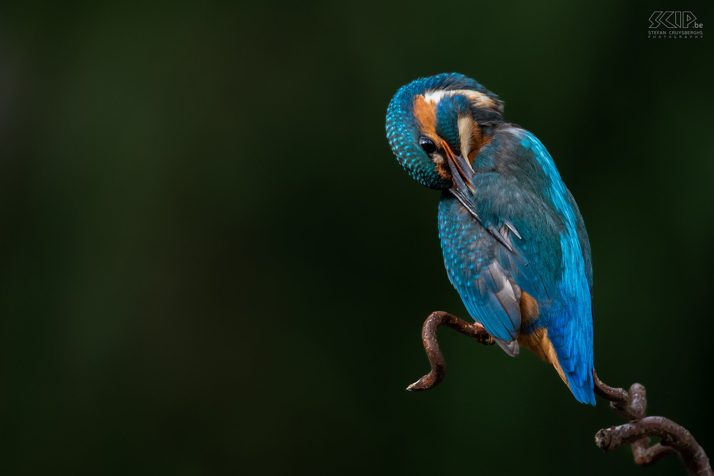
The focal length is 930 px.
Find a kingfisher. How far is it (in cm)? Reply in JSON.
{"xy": [500, 221], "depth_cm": 32.8}
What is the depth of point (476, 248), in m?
0.331
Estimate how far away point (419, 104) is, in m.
0.349
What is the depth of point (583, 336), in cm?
32.4
